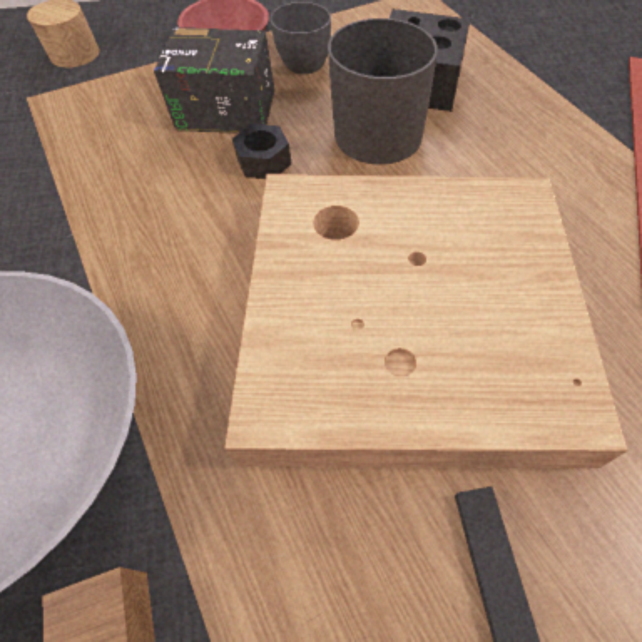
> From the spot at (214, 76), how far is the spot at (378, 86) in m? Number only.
0.128
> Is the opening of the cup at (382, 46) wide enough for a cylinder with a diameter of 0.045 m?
yes
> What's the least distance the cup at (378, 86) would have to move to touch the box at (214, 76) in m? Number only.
0.056
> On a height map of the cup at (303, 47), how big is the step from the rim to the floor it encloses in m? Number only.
0.036
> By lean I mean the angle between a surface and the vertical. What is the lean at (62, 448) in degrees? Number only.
88
